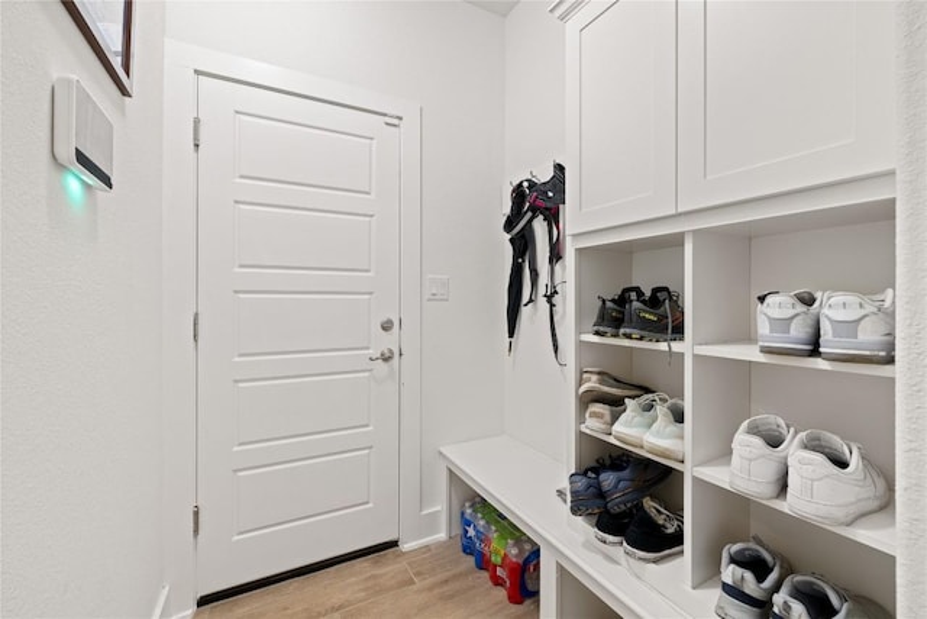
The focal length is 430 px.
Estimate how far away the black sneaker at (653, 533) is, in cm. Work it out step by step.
Opposite edges: (651, 497), (651, 562)
Physical size across the view ≈ 18.9 cm
Apparent size = 562 - 497 = 65 px
Distance from the camera = focal length · physical size / apparent size = 430 · 18.9 / 65 = 125.0 cm
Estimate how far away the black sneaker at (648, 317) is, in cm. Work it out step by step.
Opposite edges: (624, 314), (683, 314)
Physical size across the view ≈ 17.9 cm
Apparent size = 683 - 624 = 59 px
Distance from the camera = focal length · physical size / apparent size = 430 · 17.9 / 59 = 130.5 cm
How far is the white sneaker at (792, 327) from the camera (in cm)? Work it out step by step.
Opposite edges: (794, 290), (794, 355)
Physical size across the view ≈ 14.1 cm
Apparent size = 355 - 290 = 65 px
Distance from the camera = focal length · physical size / apparent size = 430 · 14.1 / 65 = 93.3 cm
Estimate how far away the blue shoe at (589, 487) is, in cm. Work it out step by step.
Opposite edges: (587, 466), (587, 516)
Physical size across the view ≈ 15.9 cm
Apparent size = 516 - 466 = 50 px
Distance from the camera = focal length · physical size / apparent size = 430 · 15.9 / 50 = 136.7 cm
